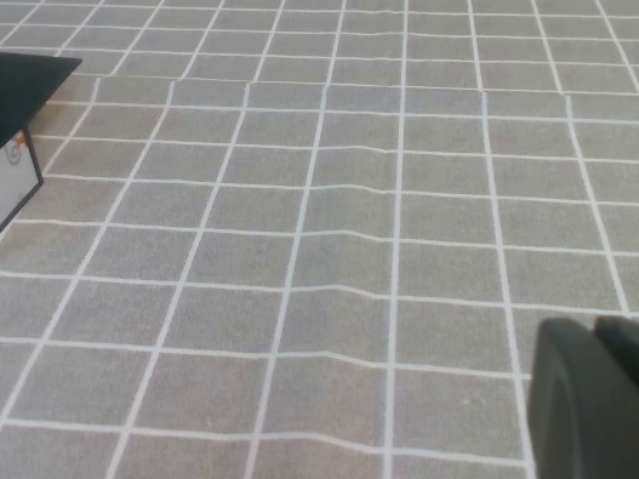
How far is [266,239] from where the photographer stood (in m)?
0.363

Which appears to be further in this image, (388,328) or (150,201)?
(150,201)

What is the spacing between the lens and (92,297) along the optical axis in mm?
332

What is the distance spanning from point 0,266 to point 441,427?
0.218 meters

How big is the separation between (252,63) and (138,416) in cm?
30.2

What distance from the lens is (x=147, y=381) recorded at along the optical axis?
0.966ft

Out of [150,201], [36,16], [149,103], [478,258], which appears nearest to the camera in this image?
[478,258]

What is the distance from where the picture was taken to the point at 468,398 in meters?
0.286

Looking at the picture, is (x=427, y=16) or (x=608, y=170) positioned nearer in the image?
(x=608, y=170)

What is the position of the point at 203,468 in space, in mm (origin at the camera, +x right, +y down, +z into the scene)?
(-41, 82, 263)

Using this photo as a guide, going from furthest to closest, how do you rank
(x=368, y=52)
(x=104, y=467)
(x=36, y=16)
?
(x=36, y=16) → (x=368, y=52) → (x=104, y=467)

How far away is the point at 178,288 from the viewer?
1.105 feet

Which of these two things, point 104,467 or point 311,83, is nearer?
point 104,467

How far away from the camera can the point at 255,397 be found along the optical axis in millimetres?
287

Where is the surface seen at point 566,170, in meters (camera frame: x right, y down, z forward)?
(0.136, -0.038, 0.407)

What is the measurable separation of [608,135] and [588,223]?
0.298 feet

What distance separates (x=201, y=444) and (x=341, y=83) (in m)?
0.291

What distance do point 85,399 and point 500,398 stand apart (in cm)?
16.1

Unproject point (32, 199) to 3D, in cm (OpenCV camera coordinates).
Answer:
(-15.2, -2.1, 39.0)

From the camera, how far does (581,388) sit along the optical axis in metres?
0.088

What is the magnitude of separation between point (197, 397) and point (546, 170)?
0.762 feet

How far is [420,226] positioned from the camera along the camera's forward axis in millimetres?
370

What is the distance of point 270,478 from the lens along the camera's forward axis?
259 millimetres
